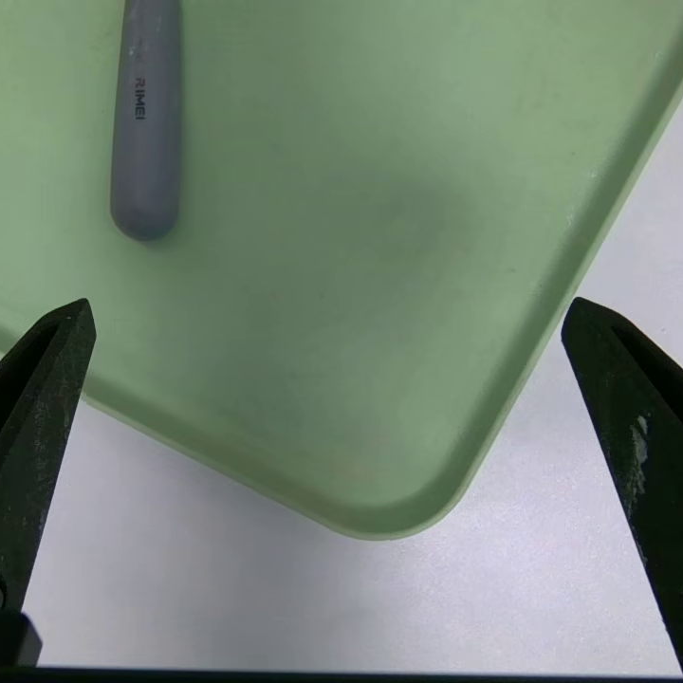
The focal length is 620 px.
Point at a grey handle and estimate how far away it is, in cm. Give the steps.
Position in the image: (143, 207)
Opposite edges: (115, 118), (180, 120)
Size in pixels = sqrt((180 - 115)**2 + (120 - 118)**2) = 65 px
Physical size ~ 2.1 cm
Depth = focal length * physical size / size in pixels = 620 * 2.1 / 65 = 20.0 cm
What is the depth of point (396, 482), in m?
0.227
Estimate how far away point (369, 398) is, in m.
0.225
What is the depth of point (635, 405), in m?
0.092
